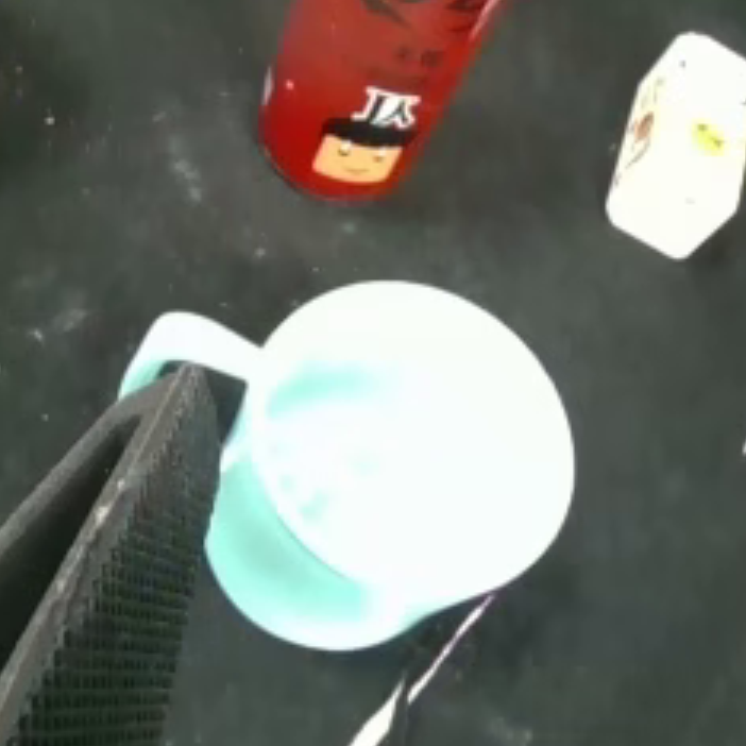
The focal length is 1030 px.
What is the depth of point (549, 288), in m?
0.396
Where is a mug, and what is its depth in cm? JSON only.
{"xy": [390, 457], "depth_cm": 23.5}
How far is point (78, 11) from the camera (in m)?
0.351
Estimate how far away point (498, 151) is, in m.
0.412
